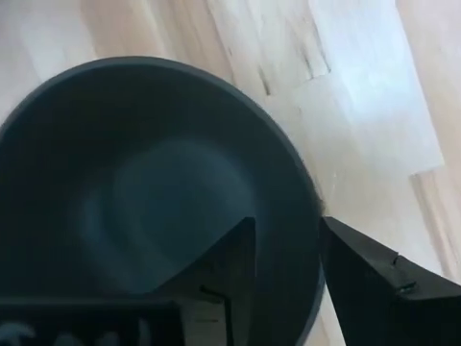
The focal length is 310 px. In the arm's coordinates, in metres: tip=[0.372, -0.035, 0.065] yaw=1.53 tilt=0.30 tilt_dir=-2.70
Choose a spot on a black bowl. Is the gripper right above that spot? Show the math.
Black bowl: at (139, 157)
Spot straight below the gripper: (292, 200)
Error right in the image: about -0.092 m
Error up in the image: about 0.020 m
Image right, in the arm's axes = (cos(yaw), sin(yaw)) = (cos(1.53), sin(1.53)) = (0.041, 0.999)
Image up, in the arm's axes = (-sin(yaw), cos(yaw)) = (-0.999, 0.041)
Move = error right * image right + error up * image up = -0.092 * (0.041, 0.999) + 0.020 * (-0.999, 0.041) = (-0.024, -0.091) m
Target = tip + move = (0.372, -0.035) + (-0.024, -0.091) = (0.348, -0.126) m
Distance to move = sqrt((-0.024)^2 + (-0.091)^2) = 0.094 m
Lined up (within 0.02 m)? 0.094 >= 0.02, so no
